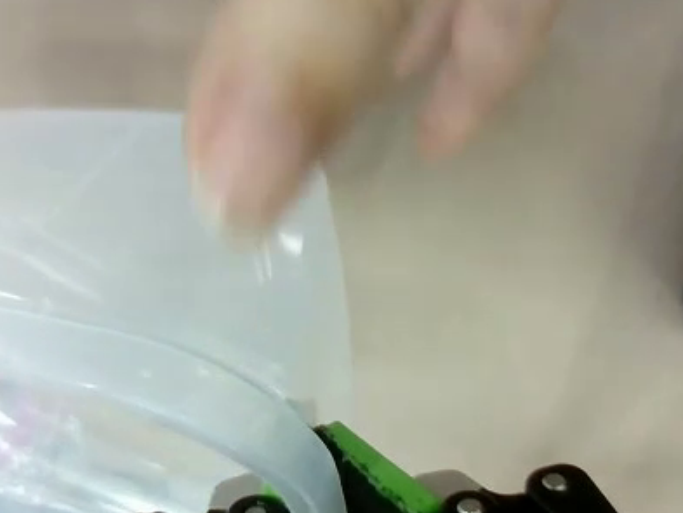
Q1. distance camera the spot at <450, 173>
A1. 296 mm from the camera.

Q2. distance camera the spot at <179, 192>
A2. 289 mm from the camera.

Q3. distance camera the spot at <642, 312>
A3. 325 mm from the camera.

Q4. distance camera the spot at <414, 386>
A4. 385 mm from the camera.

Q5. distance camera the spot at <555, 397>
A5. 372 mm from the camera.

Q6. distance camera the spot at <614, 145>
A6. 273 mm from the camera.

